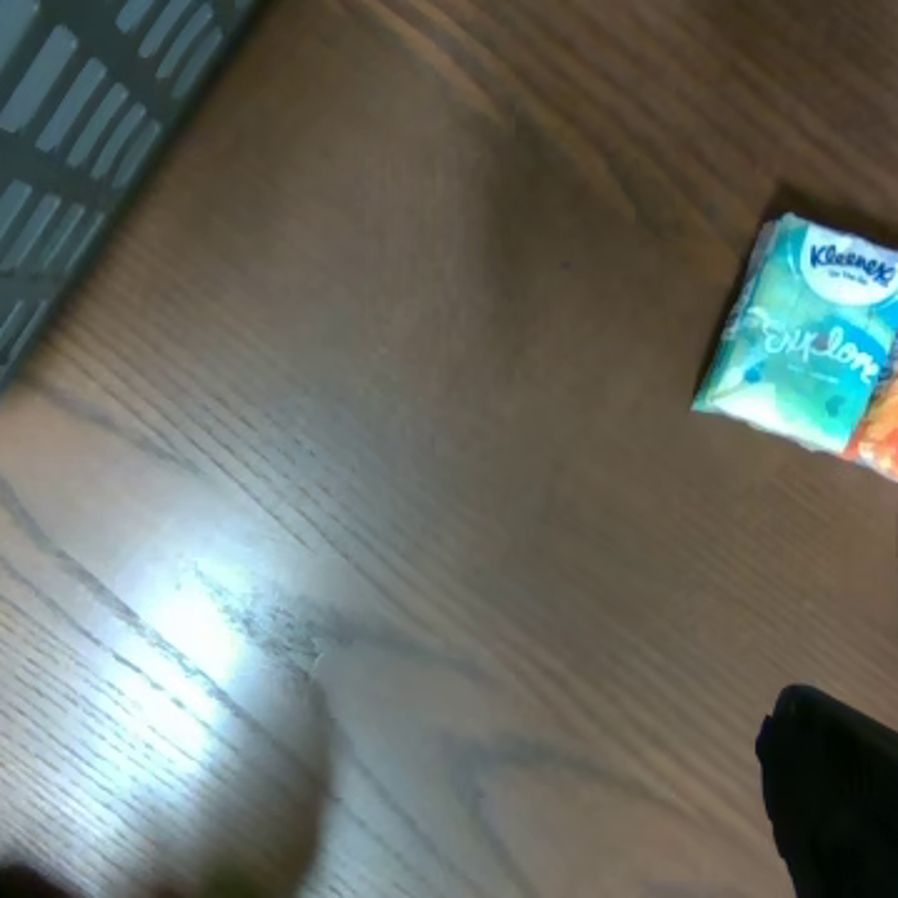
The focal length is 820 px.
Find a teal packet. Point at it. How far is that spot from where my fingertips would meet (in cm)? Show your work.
Where the fingertips would meet: pixel (351, 737), depth: about 9.5 cm
Teal packet: pixel (831, 286), depth: about 28.1 cm
Forward = object depth - fingertip depth = 28.1 - 9.5 = 18.6 cm
Right of the fingertips: about 16.6 cm
Down from the fingertips: about -9.1 cm
Total distance = sqrt(forward^2 + right^2 + down^2) = sqrt(18.6^2 + 16.6^2 + (-9.1)^2) = 26.5 cm
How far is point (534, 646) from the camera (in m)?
0.332
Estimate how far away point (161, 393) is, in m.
0.326
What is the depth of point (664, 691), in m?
0.332
